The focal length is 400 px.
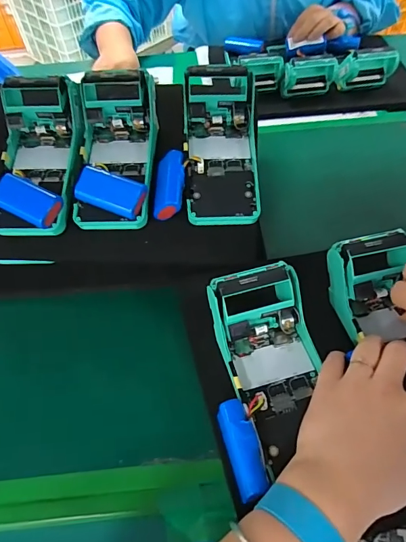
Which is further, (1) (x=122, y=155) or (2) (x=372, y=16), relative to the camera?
(2) (x=372, y=16)

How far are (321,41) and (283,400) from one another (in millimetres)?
633

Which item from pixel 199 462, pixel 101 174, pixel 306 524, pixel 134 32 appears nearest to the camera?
pixel 306 524

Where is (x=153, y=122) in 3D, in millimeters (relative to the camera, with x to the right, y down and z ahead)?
(-55, -163, 437)

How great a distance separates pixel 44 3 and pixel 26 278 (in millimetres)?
1737

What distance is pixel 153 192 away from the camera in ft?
1.369

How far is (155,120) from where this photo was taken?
1.460 ft

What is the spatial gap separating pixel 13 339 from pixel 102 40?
57.0cm

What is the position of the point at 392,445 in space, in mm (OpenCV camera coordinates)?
(123, 113, 259)

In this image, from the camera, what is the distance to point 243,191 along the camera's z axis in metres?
0.411

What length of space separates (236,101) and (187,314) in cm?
23.2

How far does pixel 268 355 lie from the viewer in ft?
1.155

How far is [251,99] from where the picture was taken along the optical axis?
426mm

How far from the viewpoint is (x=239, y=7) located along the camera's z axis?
771mm

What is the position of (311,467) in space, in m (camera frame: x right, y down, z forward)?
(0.070, 0.127, 0.257)

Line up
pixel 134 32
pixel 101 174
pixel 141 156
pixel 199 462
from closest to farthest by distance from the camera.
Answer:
pixel 199 462
pixel 101 174
pixel 141 156
pixel 134 32

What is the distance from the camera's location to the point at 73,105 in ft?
1.412

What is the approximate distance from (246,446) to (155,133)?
1.089 feet

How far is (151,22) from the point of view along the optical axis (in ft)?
2.632

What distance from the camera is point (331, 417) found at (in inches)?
11.08

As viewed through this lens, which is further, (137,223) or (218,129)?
(218,129)

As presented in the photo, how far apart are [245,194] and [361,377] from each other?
20.7 cm

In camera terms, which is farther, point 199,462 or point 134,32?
point 134,32
